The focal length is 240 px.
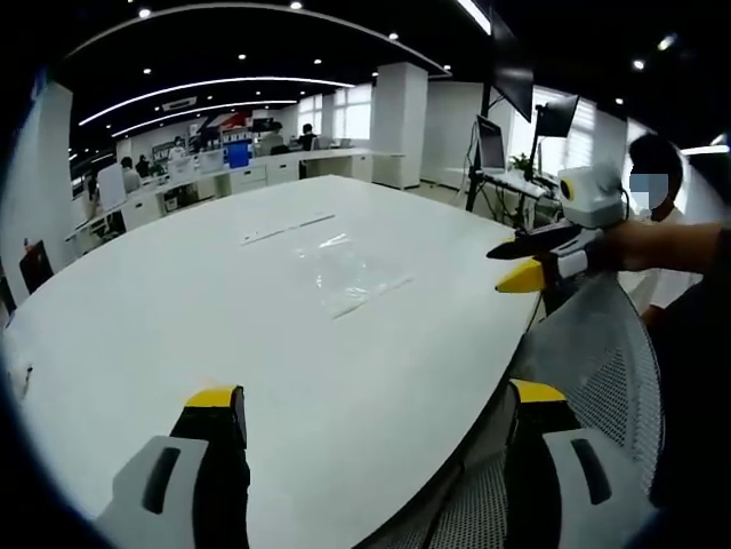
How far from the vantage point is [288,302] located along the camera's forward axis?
0.364 m

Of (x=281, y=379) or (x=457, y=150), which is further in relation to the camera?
(x=457, y=150)

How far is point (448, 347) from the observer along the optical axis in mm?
305

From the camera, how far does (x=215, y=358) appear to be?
25.3 cm

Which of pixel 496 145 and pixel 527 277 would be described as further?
pixel 496 145

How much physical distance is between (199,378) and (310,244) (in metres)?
0.381

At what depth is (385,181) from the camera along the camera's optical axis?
13.962 ft

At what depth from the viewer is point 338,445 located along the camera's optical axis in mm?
188

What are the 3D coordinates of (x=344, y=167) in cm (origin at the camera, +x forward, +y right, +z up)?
(302.3, -37.6, 145.8)

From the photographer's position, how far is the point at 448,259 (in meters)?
0.517

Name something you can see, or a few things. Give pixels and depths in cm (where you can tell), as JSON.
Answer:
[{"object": "grey mesh office chair", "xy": [594, 343]}, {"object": "clear resealable bag", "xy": [354, 273]}, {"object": "large white table", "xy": [171, 309], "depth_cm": 31.4}]

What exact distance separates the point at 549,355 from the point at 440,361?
0.146m

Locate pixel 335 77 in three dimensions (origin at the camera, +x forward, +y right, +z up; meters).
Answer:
(4.282, -0.883, 4.729)

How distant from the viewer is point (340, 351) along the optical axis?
291 mm

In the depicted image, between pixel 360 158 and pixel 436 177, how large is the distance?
245.3 centimetres

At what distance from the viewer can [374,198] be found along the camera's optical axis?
0.914m

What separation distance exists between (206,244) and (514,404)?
0.686 meters

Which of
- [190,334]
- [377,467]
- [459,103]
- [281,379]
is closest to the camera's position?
[377,467]
